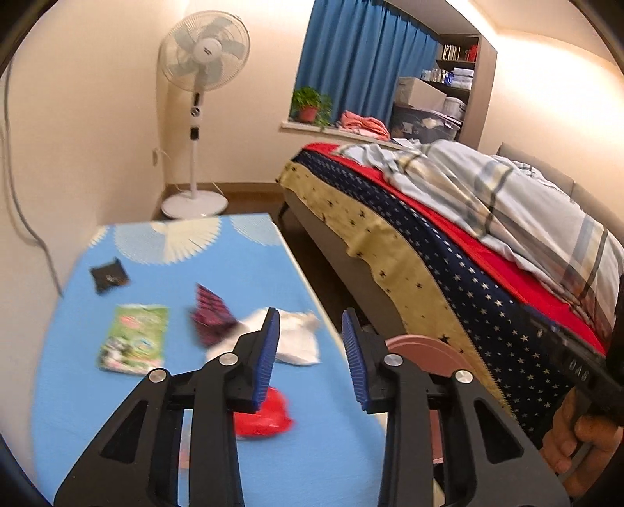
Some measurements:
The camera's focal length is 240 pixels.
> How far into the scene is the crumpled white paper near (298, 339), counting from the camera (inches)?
11.7 inches or so.
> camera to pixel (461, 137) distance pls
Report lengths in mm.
Depth: 1931 millimetres.
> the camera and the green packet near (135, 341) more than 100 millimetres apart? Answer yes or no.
Yes.
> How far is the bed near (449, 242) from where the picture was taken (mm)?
Its depth is about 423 millimetres.
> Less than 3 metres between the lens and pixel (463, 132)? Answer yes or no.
Yes.
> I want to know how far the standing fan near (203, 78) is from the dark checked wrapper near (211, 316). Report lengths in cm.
Roughly 115.0 centimetres.
